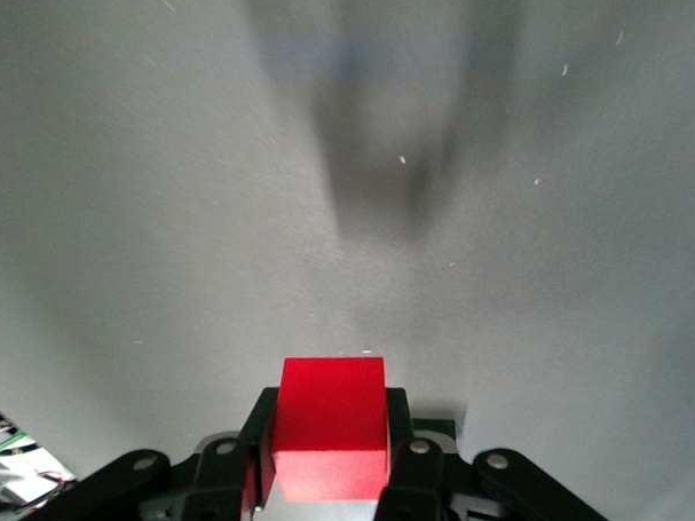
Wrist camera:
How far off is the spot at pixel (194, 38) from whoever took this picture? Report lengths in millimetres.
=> Approximately 151mm
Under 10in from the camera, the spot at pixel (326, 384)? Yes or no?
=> Yes
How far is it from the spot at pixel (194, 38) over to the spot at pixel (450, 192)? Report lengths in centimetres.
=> Approximately 11.0cm
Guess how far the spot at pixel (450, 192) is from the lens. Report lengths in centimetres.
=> Approximately 18.0cm
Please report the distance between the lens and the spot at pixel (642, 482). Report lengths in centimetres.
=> Approximately 32.2cm
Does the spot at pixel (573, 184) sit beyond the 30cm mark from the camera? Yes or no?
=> No
